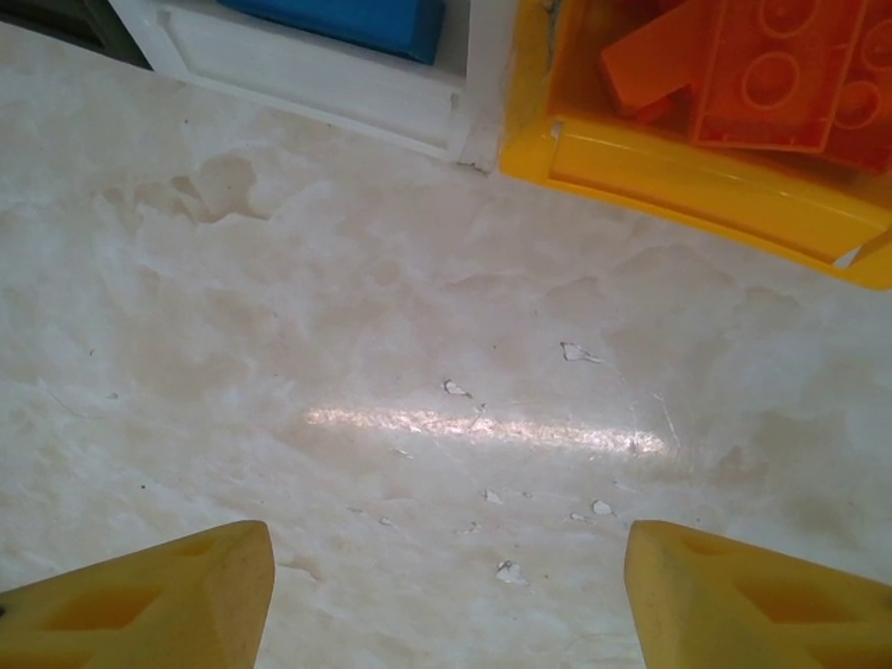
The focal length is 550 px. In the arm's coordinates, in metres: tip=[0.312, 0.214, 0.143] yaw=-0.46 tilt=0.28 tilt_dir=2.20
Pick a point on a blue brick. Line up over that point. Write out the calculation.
Blue brick: pixel (350, 21)
Where the gripper would land: (531, 325)
Offset right in the image ~ -0.054 m
Offset up in the image ~ 0.102 m
Image right, in the arm's axes = (cos(yaw), sin(yaw)) = (cos(-0.46), sin(-0.46)) = (0.896, -0.444)
Image up, in the arm's axes = (-sin(yaw), cos(yaw)) = (0.444, 0.896)
Move = offset right * image right + offset up * image up = -0.054 * (0.896, -0.444) + 0.102 * (0.444, 0.896) = (-0.003, 0.115) m
Target = tip + move = (0.312, 0.214) + (-0.003, 0.115) = (0.309, 0.329) m
Length of the move = sqrt((-0.003)**2 + 0.115**2) = 0.115 m
Lined up before moving (within 0.02 m)? 0.115 >= 0.02, so no
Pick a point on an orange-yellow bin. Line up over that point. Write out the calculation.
Orange-yellow bin: pixel (697, 173)
Where the gripper would land: (531, 325)
Offset right in the image ~ 0.047 m
Offset up in the image ~ 0.059 m
Image right, in the arm's axes = (cos(yaw), sin(yaw)) = (cos(-0.46), sin(-0.46)) = (0.896, -0.444)
Image up, in the arm's axes = (-sin(yaw), cos(yaw)) = (0.444, 0.896)
Move = offset right * image right + offset up * image up = 0.047 * (0.896, -0.444) + 0.059 * (0.444, 0.896) = (0.068, 0.032) m
Target = tip + move = (0.312, 0.214) + (0.068, 0.032) = (0.380, 0.246) m
Length of the move = sqrt(0.068**2 + 0.032**2) = 0.075 m
Lined up before moving (within 0.02 m)? 0.075 >= 0.02, so no
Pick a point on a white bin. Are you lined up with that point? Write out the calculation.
White bin: pixel (322, 77)
Where the gripper would land: (531, 325)
Offset right in the image ~ -0.062 m
Offset up in the image ~ 0.087 m
Image right, in the arm's axes = (cos(yaw), sin(yaw)) = (cos(-0.46), sin(-0.46)) = (0.896, -0.444)
Image up, in the arm's axes = (-sin(yaw), cos(yaw)) = (0.444, 0.896)
Move = offset right * image right + offset up * image up = -0.062 * (0.896, -0.444) + 0.087 * (0.444, 0.896) = (-0.017, 0.105) m
Target = tip + move = (0.312, 0.214) + (-0.017, 0.105) = (0.295, 0.319) m
Length of the move = sqrt((-0.017)**2 + 0.105**2) = 0.106 m
Lined up (within 0.02 m)? 0.106 >= 0.02, so no
